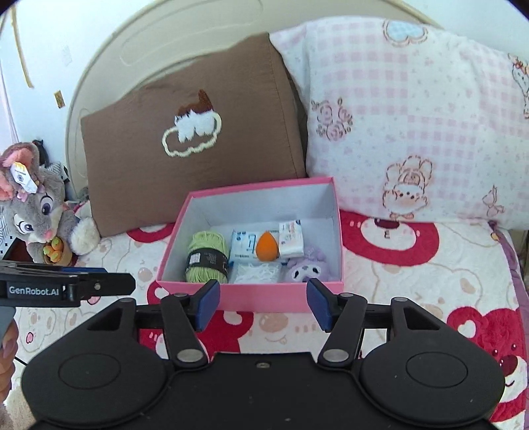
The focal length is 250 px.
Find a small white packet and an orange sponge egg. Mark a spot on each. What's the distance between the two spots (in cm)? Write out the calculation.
Small white packet: pixel (291, 238), depth: about 43.1 cm
Orange sponge egg: pixel (267, 246), depth: about 43.5 cm
Difference in the image plane: about 4.5 cm
Depth difference = 43.5 - 43.1 = 0.4 cm
Straight-line distance = sqrt(difference in the image plane^2 + depth difference^2) = sqrt(4.5^2 + 0.4^2) = 4.5 cm
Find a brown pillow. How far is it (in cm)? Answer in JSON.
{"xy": [195, 138], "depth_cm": 44.8}
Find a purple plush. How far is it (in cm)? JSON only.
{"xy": [307, 270], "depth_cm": 39.6}
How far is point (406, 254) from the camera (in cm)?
40.1
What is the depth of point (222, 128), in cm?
42.3
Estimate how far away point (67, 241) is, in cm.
55.1
